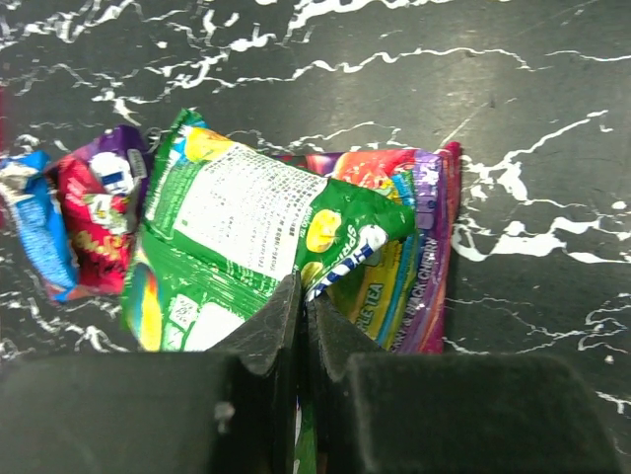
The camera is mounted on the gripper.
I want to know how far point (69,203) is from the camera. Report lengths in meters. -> 0.278 meters.
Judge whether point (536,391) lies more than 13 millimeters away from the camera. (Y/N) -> Y
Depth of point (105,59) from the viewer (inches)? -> 12.8 inches from the camera.
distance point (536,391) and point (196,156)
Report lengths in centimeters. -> It comes to 17.1 centimeters.
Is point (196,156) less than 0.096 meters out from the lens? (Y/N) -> N
